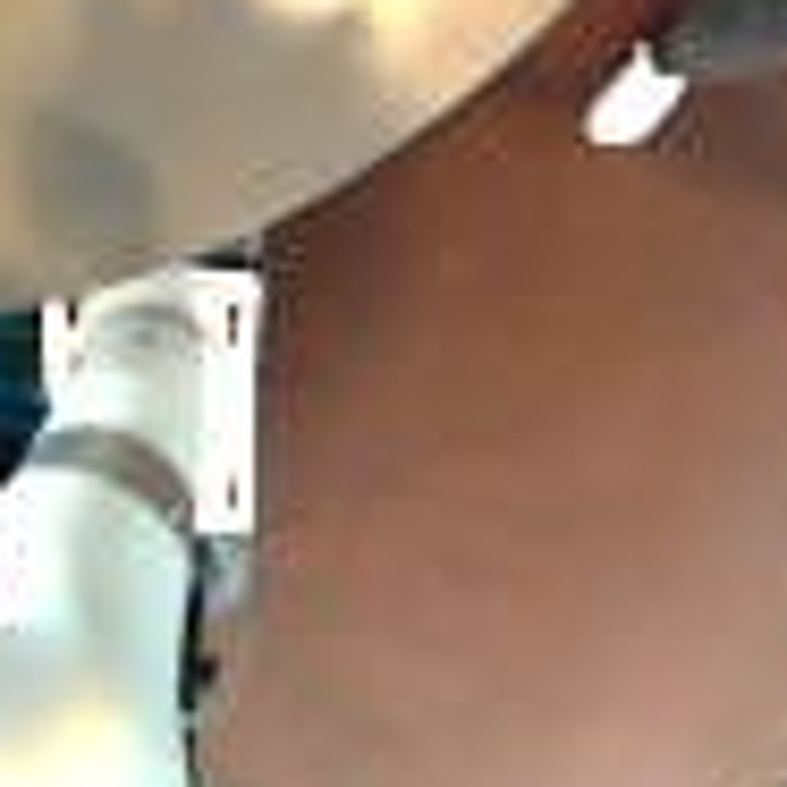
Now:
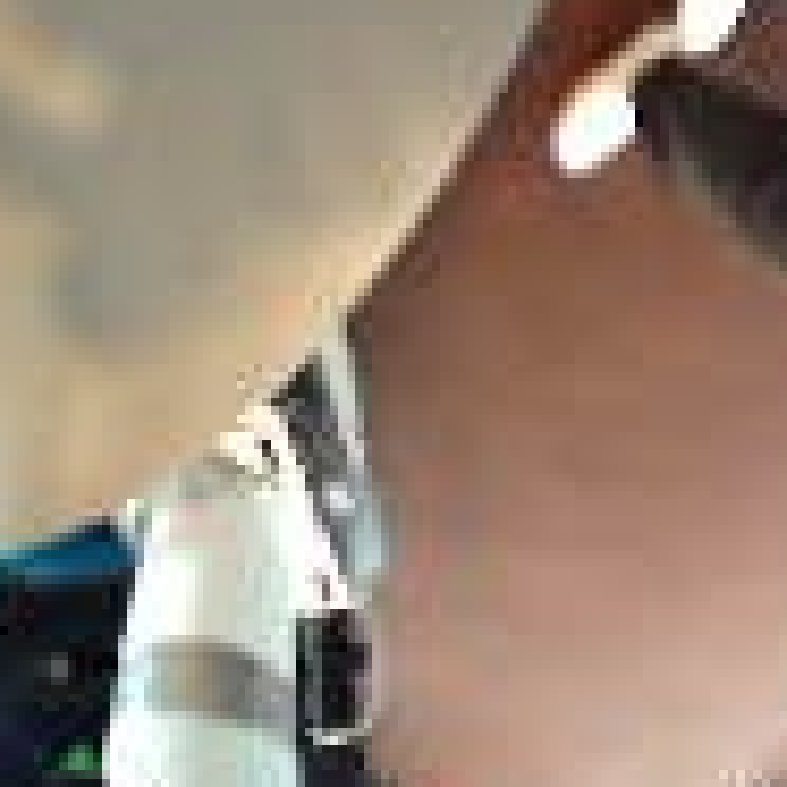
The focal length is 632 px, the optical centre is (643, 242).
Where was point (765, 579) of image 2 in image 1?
[630, 723]
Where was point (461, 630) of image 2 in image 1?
[308, 726]
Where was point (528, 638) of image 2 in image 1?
[370, 747]
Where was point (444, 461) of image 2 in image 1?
[319, 525]
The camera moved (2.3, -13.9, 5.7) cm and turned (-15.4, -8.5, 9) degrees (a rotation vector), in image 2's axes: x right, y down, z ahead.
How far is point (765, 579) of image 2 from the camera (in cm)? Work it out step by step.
Match in image 1: (630, 723)
Lens distortion: too large to triangulate
Estimated depth ~ 185.9 cm
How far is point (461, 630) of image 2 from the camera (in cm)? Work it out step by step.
Match in image 1: (308, 726)
Lens distortion: too large to triangulate
Estimated depth ~ 147.9 cm
